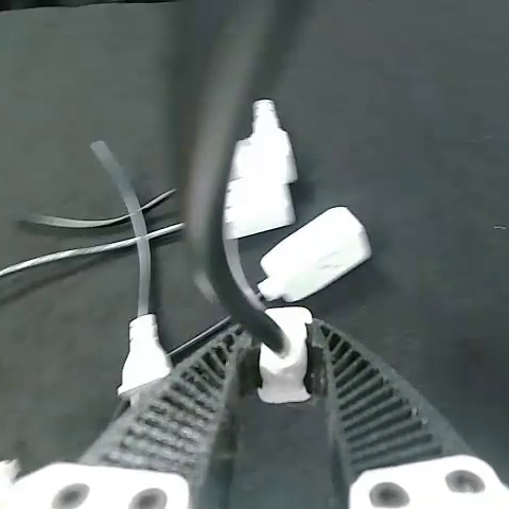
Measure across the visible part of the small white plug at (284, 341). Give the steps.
True span ≈ 2.5 cm
Opposite edges: (283, 403), (286, 308)
Apparent span = √((286 - 283)² + (403 - 308)²) = 95 px
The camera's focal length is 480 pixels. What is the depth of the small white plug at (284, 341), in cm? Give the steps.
Depth = focal length × true span / apparent span = 480 × 2.5 / 95 = 12.6 cm
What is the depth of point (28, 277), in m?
0.277
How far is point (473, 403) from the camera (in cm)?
20.8
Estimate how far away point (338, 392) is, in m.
0.098
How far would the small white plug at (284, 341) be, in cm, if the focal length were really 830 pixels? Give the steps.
Depth = focal length × true span / apparent span = 830 × 2.5 / 95 = 21.8 cm
